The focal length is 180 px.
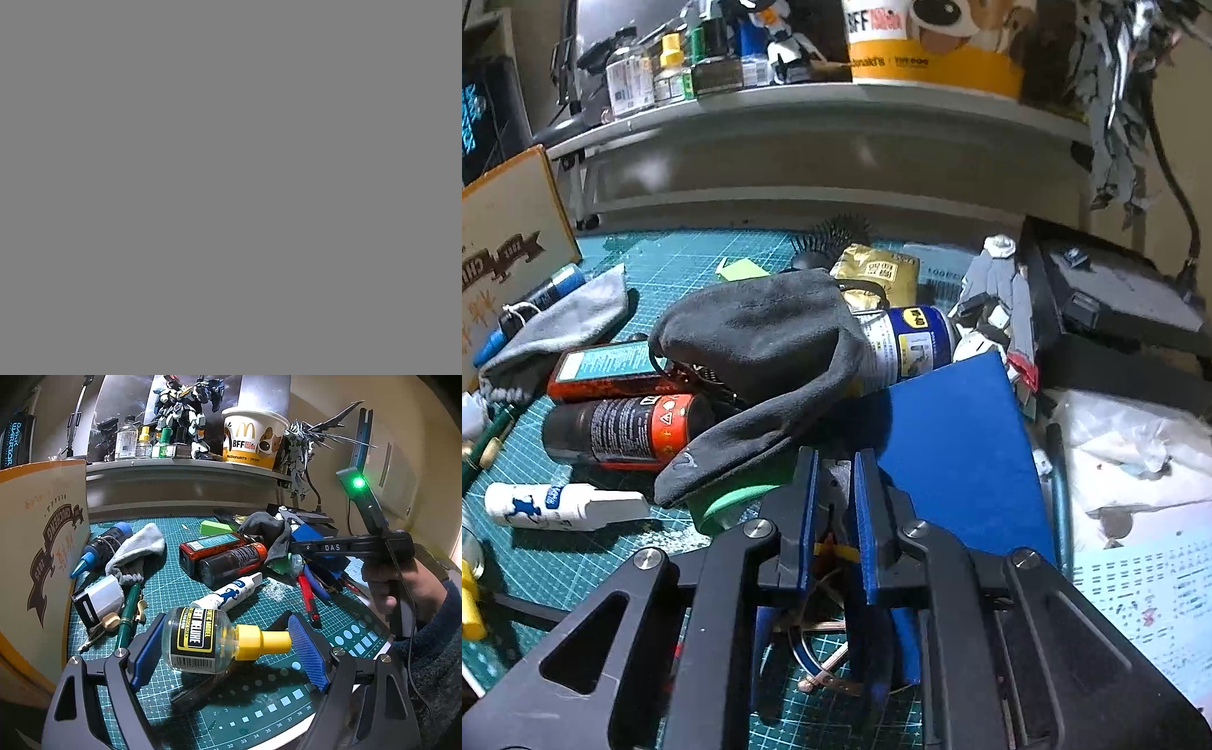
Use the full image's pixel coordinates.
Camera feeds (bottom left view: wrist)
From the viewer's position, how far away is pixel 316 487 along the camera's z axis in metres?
0.69

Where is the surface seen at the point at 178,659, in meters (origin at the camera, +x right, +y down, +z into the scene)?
(-0.030, 0.052, 0.089)

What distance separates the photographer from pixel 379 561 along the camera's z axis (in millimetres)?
140

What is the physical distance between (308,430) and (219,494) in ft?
1.05

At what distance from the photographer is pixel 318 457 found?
23.54 inches

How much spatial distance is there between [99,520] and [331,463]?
36.40 inches

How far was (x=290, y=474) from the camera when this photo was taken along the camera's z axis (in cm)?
43.0

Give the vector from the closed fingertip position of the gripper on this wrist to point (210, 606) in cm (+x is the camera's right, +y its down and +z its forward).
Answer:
(-1.7, -0.2, 2.4)

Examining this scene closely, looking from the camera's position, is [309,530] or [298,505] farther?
[298,505]

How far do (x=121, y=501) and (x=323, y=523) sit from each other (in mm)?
530

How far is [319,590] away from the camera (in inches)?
8.75

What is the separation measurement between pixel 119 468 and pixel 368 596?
55.8 cm

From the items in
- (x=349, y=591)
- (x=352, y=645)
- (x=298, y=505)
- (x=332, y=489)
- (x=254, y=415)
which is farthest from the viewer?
(x=332, y=489)

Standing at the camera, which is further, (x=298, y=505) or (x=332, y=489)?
(x=332, y=489)

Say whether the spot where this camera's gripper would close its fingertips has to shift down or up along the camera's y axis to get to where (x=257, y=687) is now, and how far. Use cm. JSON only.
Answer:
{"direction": "down", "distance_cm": 6.0}

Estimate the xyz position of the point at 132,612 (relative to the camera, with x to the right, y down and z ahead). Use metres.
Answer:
(-0.094, 0.042, 0.149)

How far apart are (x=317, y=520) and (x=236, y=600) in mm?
334

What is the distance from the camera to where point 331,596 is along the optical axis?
0.23 meters

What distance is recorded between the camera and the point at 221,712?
0.10 m

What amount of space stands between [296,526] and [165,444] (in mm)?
341

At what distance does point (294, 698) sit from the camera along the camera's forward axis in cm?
10.9

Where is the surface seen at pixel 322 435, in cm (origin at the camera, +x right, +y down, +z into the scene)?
(23.7, -34.4, 32.0)

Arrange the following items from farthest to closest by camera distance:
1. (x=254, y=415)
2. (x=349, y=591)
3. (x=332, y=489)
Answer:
(x=332, y=489)
(x=254, y=415)
(x=349, y=591)

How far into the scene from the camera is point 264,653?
110mm

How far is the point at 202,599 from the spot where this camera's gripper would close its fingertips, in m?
0.04

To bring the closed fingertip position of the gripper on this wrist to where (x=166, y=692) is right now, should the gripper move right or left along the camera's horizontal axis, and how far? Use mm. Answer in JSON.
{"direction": "left", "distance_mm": 47}

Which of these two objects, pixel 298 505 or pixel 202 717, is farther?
pixel 298 505
